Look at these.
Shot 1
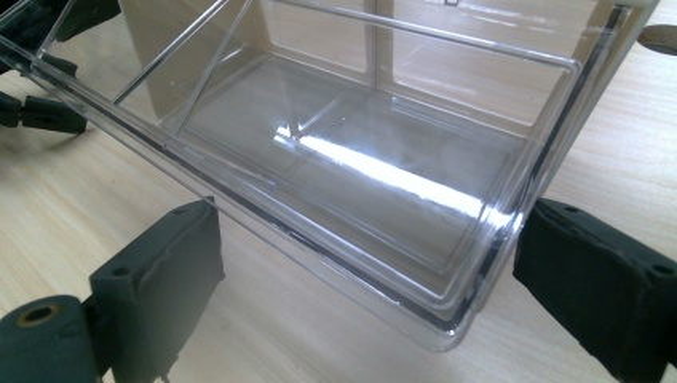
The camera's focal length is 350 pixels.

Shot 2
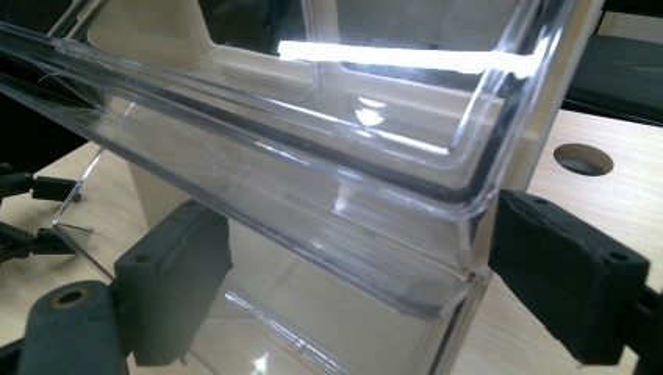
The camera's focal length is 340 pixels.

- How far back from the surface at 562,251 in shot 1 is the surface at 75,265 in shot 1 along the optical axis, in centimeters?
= 13
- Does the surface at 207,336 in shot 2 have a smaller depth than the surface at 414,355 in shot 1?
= No.
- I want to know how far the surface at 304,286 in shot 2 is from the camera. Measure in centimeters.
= 27
